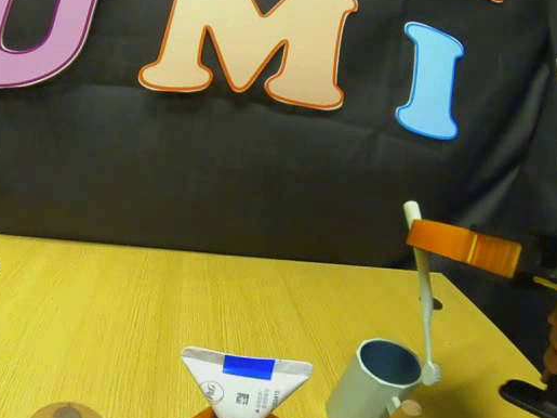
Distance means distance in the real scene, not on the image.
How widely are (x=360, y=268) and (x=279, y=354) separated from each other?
36.8 centimetres

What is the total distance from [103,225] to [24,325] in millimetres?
286

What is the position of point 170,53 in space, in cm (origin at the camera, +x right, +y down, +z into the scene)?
(-16.0, -28.9, 48.4)

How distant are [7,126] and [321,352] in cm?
64.1

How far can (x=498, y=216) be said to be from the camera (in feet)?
2.425

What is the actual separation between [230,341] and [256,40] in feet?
1.705

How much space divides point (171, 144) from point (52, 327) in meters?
0.372

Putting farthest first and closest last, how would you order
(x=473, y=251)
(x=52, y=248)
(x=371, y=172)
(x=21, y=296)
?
(x=371, y=172)
(x=52, y=248)
(x=21, y=296)
(x=473, y=251)

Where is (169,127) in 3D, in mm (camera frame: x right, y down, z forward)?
(-174, -158, 540)

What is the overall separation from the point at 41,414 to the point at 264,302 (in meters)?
0.357

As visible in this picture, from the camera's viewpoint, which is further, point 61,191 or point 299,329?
point 61,191

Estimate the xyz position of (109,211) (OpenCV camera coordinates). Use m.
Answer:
(-0.300, -0.003, 0.571)

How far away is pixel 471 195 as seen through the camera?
0.735m

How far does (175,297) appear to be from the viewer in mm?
461

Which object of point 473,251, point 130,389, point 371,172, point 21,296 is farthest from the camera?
point 371,172

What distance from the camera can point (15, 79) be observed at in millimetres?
412

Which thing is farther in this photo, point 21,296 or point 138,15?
point 138,15

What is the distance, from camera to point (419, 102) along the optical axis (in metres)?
0.621

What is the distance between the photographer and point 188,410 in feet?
0.870

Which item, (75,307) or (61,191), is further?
(61,191)

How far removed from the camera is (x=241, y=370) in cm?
12.1

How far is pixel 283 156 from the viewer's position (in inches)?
24.25

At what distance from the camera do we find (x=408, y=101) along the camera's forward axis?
61.8cm
